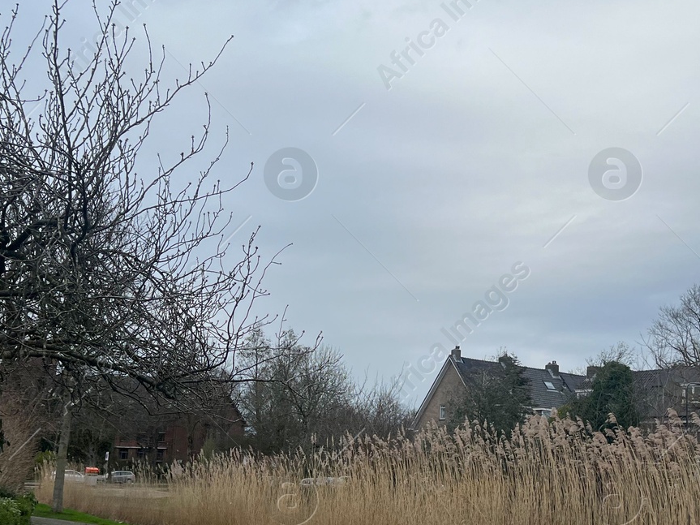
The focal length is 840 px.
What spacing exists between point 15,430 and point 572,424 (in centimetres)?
1295

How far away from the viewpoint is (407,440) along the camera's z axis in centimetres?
1233

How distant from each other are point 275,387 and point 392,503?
7.30 meters

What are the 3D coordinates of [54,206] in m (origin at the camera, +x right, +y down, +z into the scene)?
(-1.77, -0.32, 5.41)

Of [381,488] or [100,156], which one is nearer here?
[100,156]

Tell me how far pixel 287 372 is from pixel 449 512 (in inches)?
318

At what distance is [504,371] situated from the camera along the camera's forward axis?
2257cm

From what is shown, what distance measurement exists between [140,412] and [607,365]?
44.1 feet

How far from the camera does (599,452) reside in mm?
8570

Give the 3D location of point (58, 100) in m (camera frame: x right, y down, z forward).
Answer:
(-1.84, -1.02, 5.76)

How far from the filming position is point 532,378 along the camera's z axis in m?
41.4

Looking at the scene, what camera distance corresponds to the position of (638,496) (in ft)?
26.0

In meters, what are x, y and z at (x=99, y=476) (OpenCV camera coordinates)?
(-9.88, 8.59, 34.26)

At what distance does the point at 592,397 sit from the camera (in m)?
18.9

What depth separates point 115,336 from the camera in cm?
553

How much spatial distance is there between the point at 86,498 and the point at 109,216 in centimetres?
2432

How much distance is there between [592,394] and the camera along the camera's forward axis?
744 inches

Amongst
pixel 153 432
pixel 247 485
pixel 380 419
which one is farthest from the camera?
pixel 153 432

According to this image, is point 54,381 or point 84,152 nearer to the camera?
point 84,152

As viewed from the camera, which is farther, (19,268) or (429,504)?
(429,504)

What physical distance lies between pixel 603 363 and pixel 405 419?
8.12 meters

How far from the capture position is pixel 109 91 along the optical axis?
235 inches

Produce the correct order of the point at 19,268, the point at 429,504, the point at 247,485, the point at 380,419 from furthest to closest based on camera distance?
1. the point at 380,419
2. the point at 247,485
3. the point at 429,504
4. the point at 19,268
